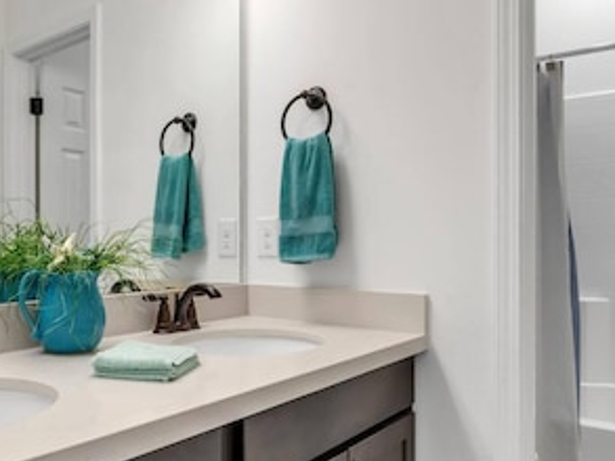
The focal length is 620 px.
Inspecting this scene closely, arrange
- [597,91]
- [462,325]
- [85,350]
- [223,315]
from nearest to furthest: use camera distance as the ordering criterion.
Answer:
1. [85,350]
2. [462,325]
3. [223,315]
4. [597,91]

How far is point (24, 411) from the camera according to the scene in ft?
3.10

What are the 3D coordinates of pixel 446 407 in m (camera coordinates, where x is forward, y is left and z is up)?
(1.56, -0.33, -0.44)

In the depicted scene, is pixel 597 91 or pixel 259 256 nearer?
pixel 259 256

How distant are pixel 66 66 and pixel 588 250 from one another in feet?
8.19

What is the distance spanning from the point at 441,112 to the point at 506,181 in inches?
9.6

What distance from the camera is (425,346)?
5.16 feet

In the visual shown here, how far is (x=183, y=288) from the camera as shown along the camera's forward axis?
1.73 meters

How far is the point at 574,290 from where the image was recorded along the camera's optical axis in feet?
8.41

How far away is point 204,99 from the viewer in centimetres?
182

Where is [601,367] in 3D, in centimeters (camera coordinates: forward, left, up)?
(292, -129, -62)

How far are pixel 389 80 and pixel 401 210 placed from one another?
0.34 m

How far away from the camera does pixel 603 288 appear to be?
9.75ft

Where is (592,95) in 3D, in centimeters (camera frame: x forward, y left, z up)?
(304, -130, 63)

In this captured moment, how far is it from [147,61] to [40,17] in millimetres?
377

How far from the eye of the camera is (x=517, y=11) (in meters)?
1.46

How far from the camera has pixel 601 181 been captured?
3015 millimetres

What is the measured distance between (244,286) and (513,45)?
992mm

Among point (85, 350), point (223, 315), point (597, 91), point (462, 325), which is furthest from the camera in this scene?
point (597, 91)

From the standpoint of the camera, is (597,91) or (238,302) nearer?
(238,302)

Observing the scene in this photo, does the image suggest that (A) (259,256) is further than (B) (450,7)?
Yes

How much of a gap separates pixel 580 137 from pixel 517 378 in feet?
6.42

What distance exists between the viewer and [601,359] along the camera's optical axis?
2920 mm
